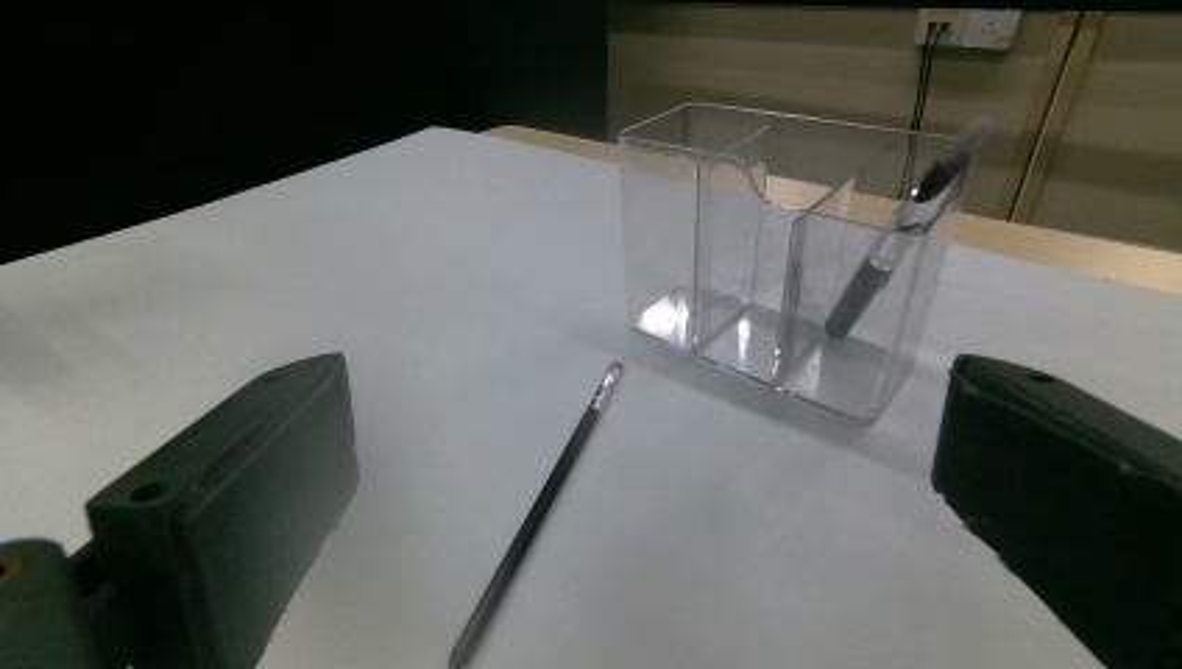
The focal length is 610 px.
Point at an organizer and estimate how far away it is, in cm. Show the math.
Position in the image: (728, 249)
Edges: (757, 380), (796, 118)
Size in pixels = √((796 − 757)² + (380 − 118)²) = 265 px
True size ≈ 11.5 cm
Distance from the camera = focal length × true size / size in pixels = 610 × 11.5 / 265 = 26.5 cm
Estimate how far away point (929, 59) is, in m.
1.239
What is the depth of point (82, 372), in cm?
31.2
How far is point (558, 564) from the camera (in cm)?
20.2
